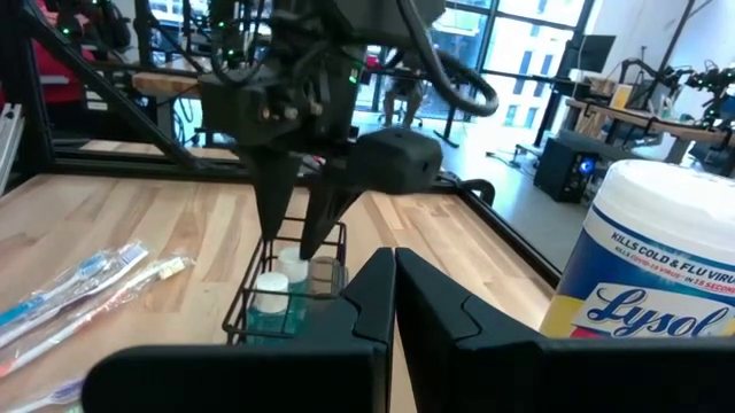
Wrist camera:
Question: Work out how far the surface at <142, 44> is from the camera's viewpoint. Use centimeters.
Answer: The camera is 165.4 cm from the surface at <142, 44>.

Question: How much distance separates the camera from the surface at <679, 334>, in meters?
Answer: It's about 0.227 m away.

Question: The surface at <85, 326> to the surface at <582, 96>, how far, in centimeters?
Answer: It comes to 406.8 cm.

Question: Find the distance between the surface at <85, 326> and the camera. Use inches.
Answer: The camera is 12.9 in from the surface at <85, 326>.

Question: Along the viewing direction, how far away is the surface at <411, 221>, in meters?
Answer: It's roughly 0.616 m from the lens.

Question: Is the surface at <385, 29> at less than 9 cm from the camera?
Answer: No

